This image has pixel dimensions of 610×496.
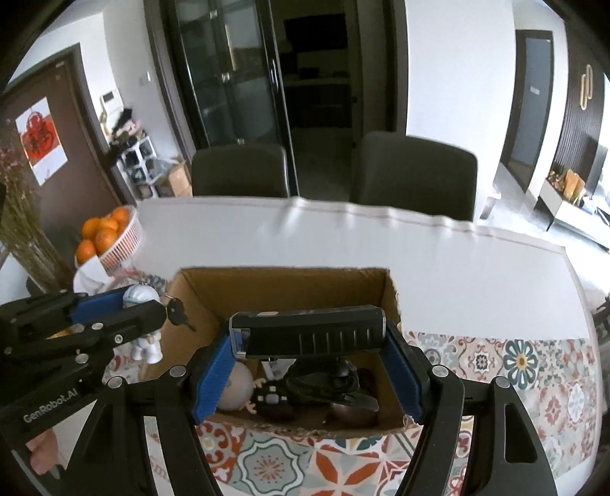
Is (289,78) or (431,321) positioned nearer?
(431,321)

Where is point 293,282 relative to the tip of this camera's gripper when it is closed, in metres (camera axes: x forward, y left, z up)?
(0.112, 0.016, 0.017)

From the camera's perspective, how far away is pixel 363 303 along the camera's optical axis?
0.844 feet

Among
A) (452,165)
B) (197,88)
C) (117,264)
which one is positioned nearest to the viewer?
(117,264)

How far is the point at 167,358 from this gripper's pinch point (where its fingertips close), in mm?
189

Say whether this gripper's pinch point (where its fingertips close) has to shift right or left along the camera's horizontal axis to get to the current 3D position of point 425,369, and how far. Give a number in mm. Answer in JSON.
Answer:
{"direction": "right", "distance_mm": 43}

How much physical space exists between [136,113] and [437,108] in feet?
7.116

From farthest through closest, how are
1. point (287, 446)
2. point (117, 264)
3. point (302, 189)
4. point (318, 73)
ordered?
point (318, 73) > point (302, 189) > point (117, 264) > point (287, 446)

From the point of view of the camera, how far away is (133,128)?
4.225ft

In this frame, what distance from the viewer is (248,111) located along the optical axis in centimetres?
129.9

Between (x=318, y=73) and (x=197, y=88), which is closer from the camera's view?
(x=197, y=88)

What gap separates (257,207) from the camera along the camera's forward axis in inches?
22.83

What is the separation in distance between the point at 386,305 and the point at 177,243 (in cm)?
51.7

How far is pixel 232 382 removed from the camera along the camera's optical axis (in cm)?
25.8

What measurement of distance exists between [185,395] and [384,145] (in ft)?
2.327

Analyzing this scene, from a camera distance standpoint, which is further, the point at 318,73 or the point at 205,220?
the point at 318,73

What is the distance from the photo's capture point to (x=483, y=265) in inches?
15.18

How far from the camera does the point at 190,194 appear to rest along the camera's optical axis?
5.595 feet

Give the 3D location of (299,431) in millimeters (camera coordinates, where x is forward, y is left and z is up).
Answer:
(134, 6, -118)

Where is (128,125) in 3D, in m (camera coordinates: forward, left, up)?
(1.244, 1.470, 1.118)

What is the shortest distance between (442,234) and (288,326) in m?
0.474

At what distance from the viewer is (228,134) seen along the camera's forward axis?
1.472 meters

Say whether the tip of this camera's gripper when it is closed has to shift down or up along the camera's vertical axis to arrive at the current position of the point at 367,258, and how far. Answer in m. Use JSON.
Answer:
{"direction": "up", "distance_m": 0.045}

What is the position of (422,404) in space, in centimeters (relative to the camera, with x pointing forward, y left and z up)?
(6.2, -3.8, -4.8)

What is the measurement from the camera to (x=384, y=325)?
10.0 cm

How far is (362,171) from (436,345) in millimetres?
538

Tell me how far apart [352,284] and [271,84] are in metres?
1.411
